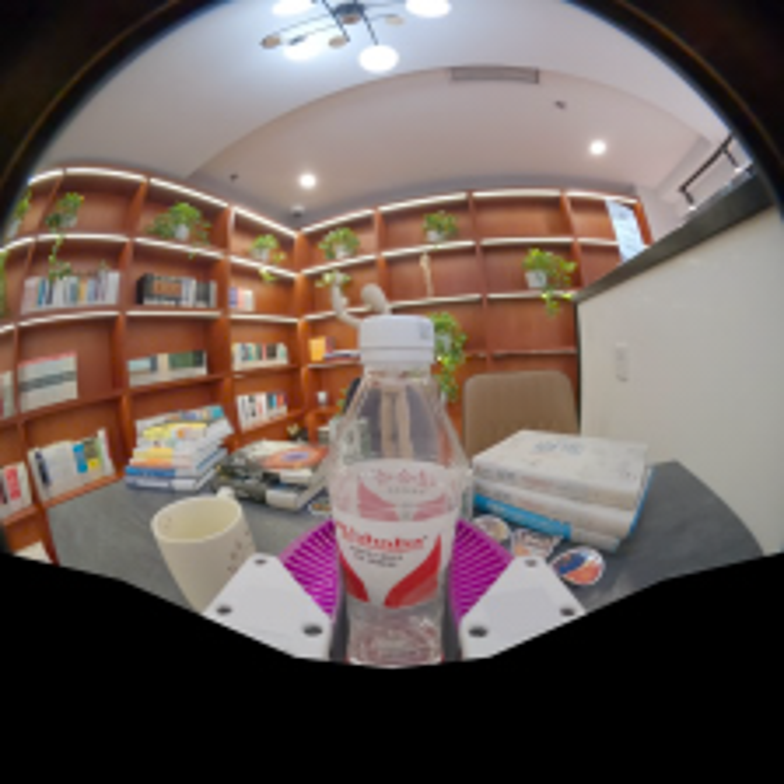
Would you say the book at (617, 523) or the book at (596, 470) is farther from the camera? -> the book at (596, 470)
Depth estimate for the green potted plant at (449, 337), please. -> roughly 221.2 cm
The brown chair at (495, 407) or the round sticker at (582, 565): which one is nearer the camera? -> the round sticker
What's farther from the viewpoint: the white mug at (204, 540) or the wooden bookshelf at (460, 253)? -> the wooden bookshelf
